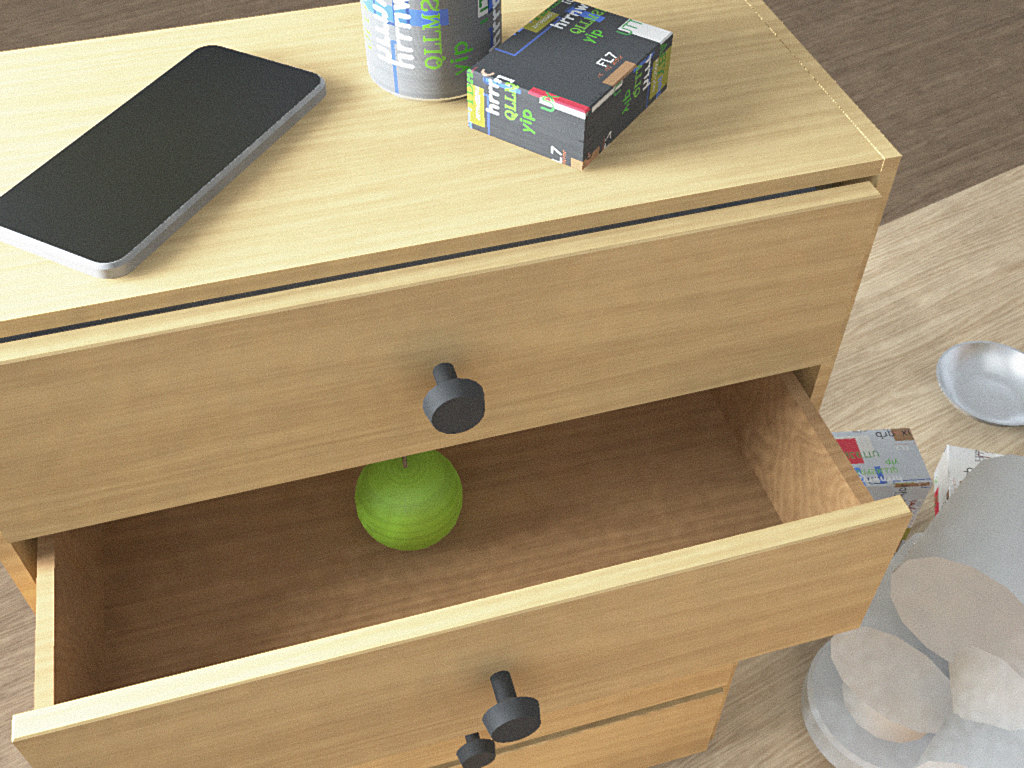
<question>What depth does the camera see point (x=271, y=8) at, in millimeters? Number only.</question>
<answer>3496</answer>
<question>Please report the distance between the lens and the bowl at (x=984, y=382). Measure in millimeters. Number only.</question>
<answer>1211</answer>
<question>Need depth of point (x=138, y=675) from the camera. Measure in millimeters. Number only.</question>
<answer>567</answer>
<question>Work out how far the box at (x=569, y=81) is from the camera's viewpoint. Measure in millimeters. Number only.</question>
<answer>464</answer>
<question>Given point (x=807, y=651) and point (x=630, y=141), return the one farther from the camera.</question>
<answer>point (x=807, y=651)</answer>
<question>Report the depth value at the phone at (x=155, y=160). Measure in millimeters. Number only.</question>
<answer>463</answer>
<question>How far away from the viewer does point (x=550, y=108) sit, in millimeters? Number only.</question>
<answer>457</answer>
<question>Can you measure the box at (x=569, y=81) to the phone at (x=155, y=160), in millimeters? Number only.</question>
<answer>184</answer>
